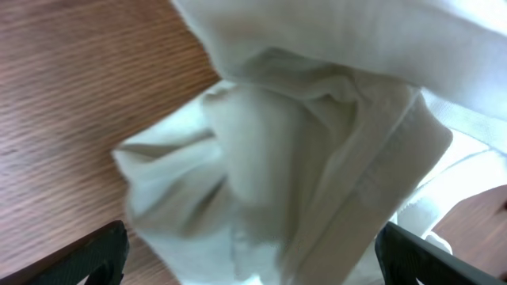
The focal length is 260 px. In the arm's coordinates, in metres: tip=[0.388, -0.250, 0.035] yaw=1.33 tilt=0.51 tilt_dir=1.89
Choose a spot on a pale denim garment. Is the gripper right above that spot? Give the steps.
Pale denim garment: at (275, 172)
Where the gripper would land: (222, 200)
Offset right in the image ≈ 0.025 m
Offset up in the image ≈ 0.012 m
Image right, in the arm's axes = (cos(yaw), sin(yaw)) = (cos(1.33), sin(1.33)) = (0.238, 0.971)
Image up, in the arm's axes = (-sin(yaw), cos(yaw)) = (-0.971, 0.238)
Move = offset right × image right + offset up × image up = 0.025 × (0.238, 0.971) + 0.012 × (-0.971, 0.238) = (-0.006, 0.027) m
Goal = tip + move = (0.388, -0.250) + (-0.006, 0.027) = (0.382, -0.223) m
Length of the move = √((-0.006)² + 0.027²) = 0.028 m
Lined up (within 0.02 m)? 0.028 ≥ 0.02, so no
